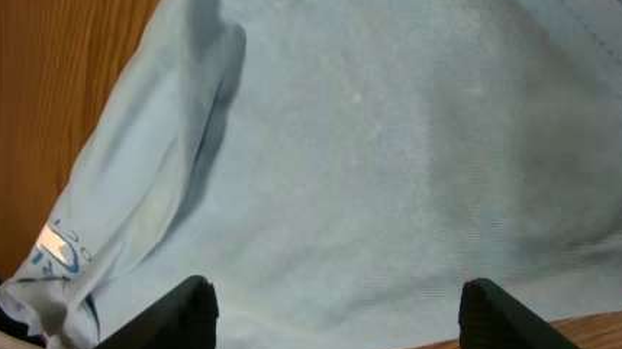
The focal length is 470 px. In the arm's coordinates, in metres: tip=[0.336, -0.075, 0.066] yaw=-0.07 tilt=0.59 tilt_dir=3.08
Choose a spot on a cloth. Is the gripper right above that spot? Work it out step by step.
Cloth: pixel (461, 86)
Where the gripper would land: (467, 156)
Error right in the image ≈ -0.005 m
Error up in the image ≈ 0.023 m
Image right, in the arm's axes = (cos(yaw), sin(yaw)) = (cos(-0.07), sin(-0.07)) = (0.998, -0.070)
Image up, in the arm's axes = (-sin(yaw), cos(yaw)) = (0.070, 0.998)
Move = error right × image right + error up × image up = -0.005 × (0.998, -0.070) + 0.023 × (0.070, 0.998) = (-0.003, 0.023) m
Target = tip + move = (0.336, -0.075) + (-0.003, 0.023) = (0.333, -0.052) m
Distance to move = √((-0.003)² + 0.023²) = 0.023 m
Lined up (within 0.02 m)? 0.023 ≥ 0.02, so no
